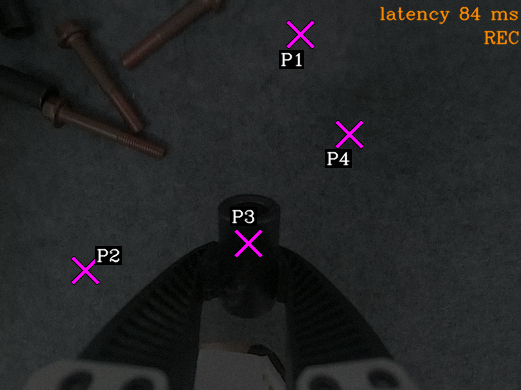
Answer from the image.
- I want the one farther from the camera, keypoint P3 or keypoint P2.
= keypoint P2
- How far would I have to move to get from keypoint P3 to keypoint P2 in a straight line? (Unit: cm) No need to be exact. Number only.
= 18
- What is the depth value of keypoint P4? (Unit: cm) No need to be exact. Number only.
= 25
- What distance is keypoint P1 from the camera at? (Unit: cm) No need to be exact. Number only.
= 24
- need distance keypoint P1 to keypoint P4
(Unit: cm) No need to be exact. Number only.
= 7
